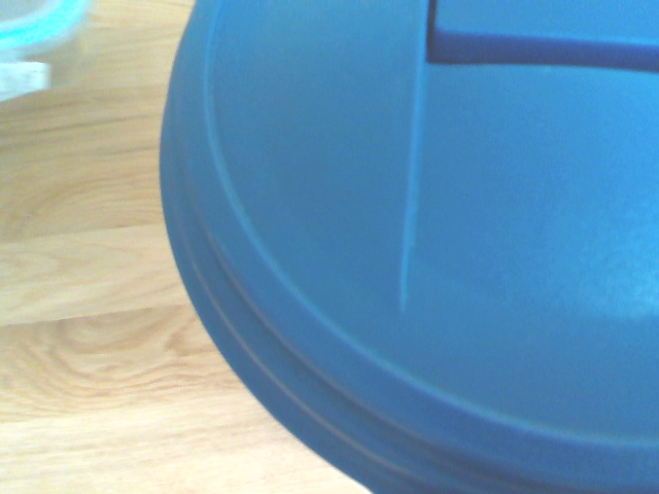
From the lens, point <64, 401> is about 31.3 cm away.
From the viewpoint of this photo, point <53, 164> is 36.9 cm away.
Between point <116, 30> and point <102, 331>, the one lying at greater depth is point <116, 30>.
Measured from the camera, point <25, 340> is 32.5 cm away.
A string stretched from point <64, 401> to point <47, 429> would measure 1.4 cm.
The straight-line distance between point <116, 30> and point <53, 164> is 10.3 cm.
